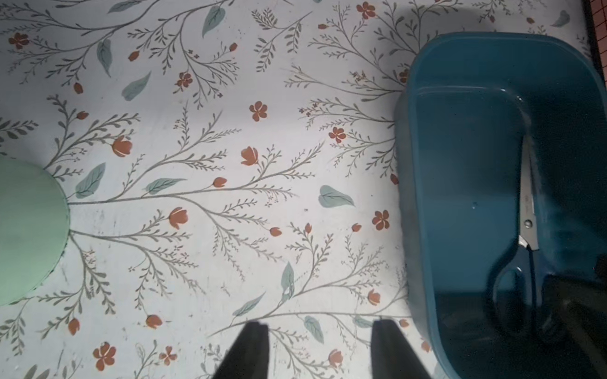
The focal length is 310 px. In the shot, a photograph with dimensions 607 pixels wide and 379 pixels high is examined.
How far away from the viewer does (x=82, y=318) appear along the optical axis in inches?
9.82

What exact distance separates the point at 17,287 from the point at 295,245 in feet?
0.64

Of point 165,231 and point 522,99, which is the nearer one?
point 165,231

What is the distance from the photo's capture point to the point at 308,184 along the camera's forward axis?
0.888ft

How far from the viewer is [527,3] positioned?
0.31 m

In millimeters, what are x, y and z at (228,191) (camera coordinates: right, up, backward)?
(-63, -1, -265)

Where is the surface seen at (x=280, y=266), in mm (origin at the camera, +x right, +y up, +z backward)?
(-18, -58, -262)

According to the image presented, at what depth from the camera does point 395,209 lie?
10.74 inches

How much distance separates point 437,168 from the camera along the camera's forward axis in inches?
10.85

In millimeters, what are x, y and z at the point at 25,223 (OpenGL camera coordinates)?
(-183, -20, -215)

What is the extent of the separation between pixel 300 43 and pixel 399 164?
0.460 feet

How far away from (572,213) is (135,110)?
1.241ft

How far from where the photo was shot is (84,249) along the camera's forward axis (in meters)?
0.25

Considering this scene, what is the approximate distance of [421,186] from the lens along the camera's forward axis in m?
0.21

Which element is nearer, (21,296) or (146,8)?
(21,296)

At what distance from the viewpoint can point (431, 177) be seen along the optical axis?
0.27 metres

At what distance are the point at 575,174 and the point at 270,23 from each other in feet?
0.96

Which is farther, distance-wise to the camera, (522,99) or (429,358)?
(522,99)

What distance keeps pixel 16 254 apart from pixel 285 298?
181mm

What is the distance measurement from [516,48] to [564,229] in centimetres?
15.0

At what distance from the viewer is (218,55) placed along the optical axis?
0.28m
